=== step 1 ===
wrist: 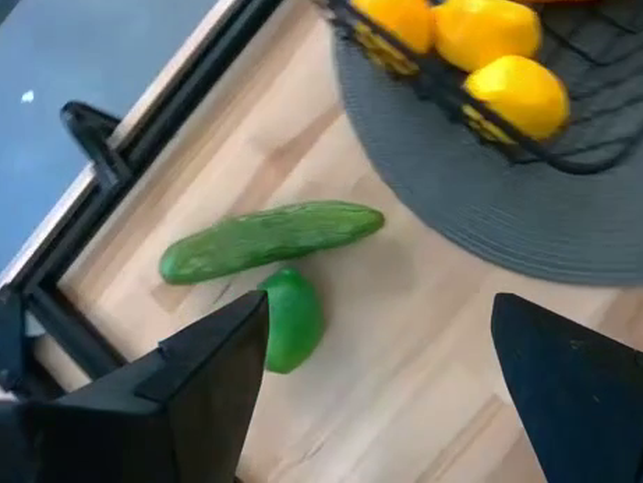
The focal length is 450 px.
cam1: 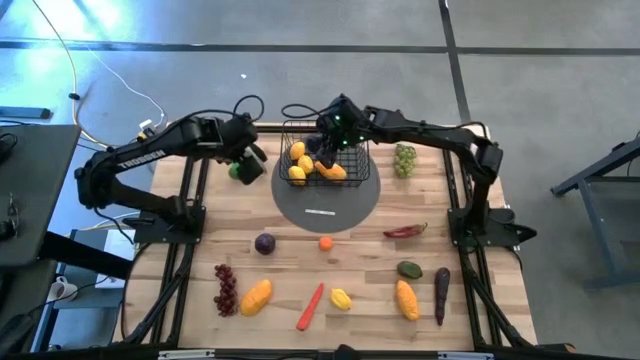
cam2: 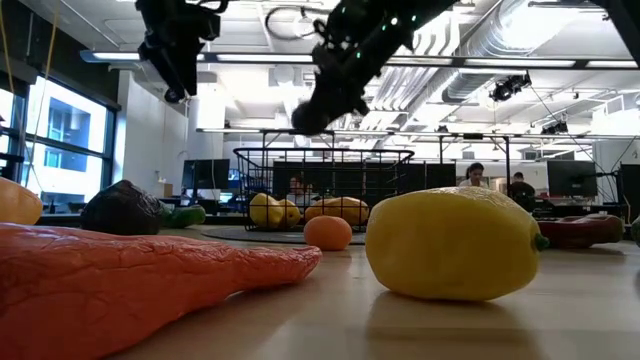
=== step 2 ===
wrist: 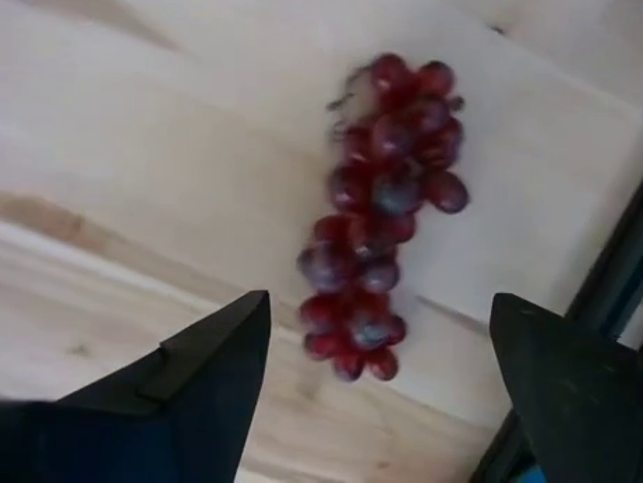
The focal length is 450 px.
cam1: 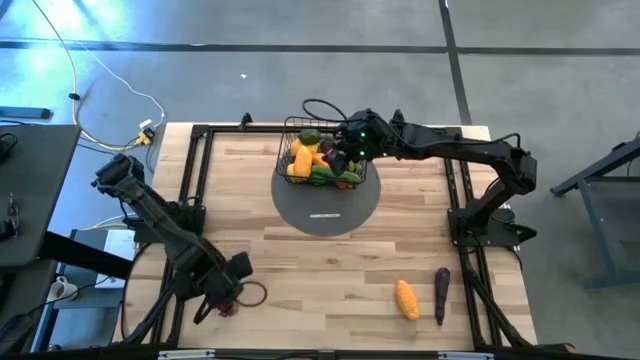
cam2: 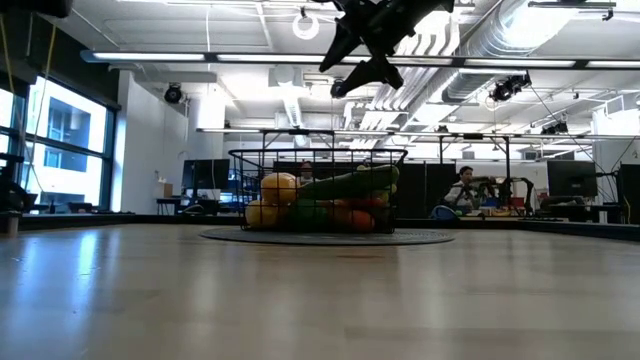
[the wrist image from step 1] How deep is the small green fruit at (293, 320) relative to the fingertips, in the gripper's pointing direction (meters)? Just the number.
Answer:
0.158
